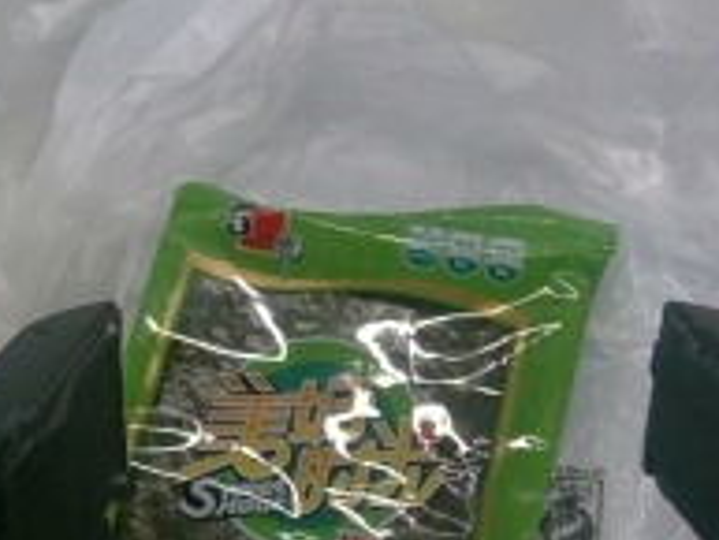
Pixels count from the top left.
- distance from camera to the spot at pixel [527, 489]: 17.3 cm
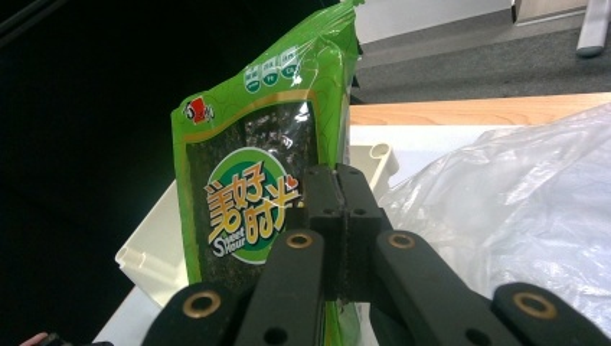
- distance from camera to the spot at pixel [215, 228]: 16.0 cm
